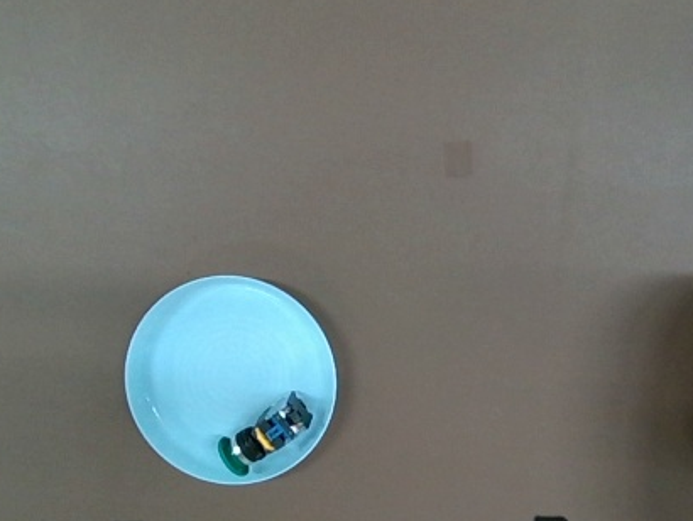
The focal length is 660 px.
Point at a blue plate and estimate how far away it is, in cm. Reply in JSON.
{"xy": [229, 344], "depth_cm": 57.5}
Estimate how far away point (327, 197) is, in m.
0.56
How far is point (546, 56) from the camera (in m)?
0.54
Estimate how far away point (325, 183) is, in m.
0.56
